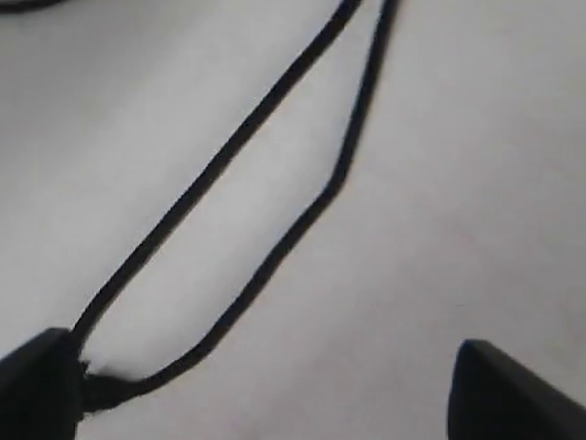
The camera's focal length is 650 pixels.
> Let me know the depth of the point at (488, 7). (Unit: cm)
Estimated at 29.5 centimetres.
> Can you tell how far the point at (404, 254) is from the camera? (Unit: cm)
29.7 centimetres.
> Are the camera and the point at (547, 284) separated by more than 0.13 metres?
yes
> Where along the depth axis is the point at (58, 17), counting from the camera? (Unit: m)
The depth is 0.316 metres.
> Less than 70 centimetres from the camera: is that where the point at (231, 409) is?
yes
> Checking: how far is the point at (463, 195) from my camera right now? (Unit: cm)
29.4 centimetres from the camera.
